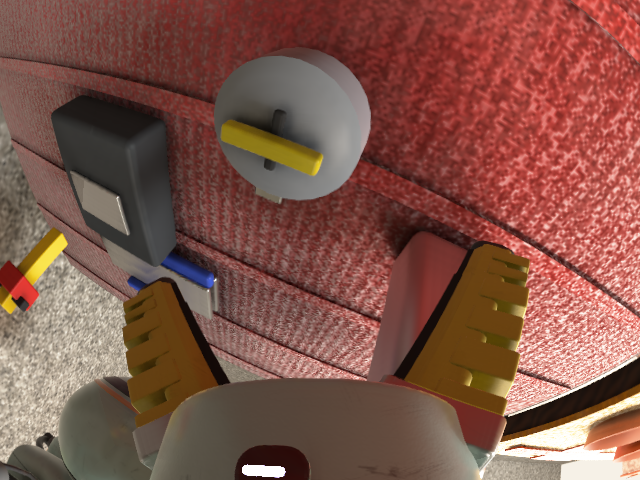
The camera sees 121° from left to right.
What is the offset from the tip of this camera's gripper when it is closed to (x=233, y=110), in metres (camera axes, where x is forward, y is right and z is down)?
(0.019, -0.043, -0.085)

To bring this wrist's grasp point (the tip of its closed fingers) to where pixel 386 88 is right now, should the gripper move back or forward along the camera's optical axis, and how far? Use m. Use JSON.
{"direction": "forward", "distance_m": 0.053}

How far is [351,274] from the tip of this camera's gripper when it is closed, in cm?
18.6

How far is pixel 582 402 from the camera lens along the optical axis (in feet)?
1.162

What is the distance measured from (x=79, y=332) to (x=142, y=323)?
1524 mm

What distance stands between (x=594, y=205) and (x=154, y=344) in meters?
0.275

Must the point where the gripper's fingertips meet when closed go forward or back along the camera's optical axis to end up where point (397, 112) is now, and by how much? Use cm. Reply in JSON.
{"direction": "forward", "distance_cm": 6.1}

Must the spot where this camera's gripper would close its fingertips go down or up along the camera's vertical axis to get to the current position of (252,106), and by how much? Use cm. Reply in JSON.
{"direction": "up", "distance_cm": 8.4}

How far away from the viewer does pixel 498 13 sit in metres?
0.113

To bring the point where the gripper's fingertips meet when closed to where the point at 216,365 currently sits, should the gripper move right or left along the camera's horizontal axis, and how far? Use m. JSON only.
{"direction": "left", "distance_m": 0.027}

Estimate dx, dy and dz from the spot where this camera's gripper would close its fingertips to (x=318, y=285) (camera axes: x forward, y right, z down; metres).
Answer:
(0.213, -0.002, 0.029)

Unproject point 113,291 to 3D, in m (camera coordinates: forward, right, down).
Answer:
(0.648, -0.530, 0.132)

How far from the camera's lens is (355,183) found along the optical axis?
226 mm

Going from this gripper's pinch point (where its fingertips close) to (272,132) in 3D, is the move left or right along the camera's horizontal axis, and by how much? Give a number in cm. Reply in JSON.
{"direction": "left", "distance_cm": 2.2}

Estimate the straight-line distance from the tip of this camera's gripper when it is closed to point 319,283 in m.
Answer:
0.212

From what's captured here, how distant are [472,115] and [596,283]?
211mm

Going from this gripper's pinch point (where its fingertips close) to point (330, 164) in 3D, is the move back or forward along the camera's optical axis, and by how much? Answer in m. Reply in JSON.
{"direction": "forward", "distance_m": 0.025}

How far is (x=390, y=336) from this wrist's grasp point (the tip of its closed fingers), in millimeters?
87

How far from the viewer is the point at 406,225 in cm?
23.7

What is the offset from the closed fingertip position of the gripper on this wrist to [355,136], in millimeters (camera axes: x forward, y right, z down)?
(14, 16, -67)
